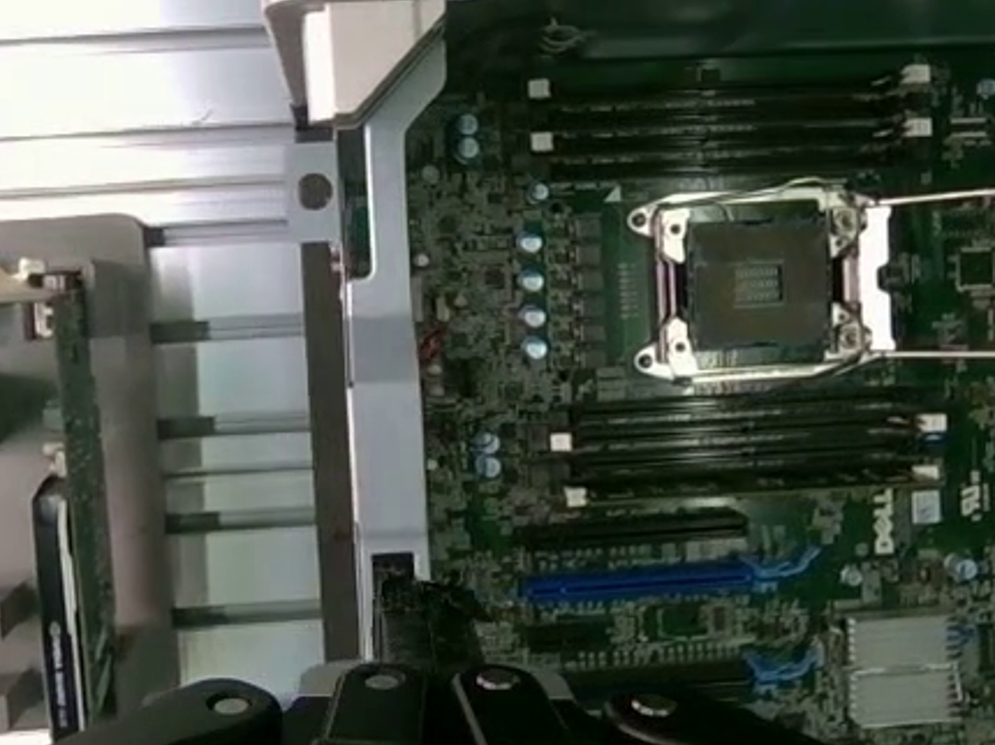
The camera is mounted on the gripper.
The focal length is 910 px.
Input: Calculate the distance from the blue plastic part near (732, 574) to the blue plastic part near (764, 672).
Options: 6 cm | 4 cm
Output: 4 cm
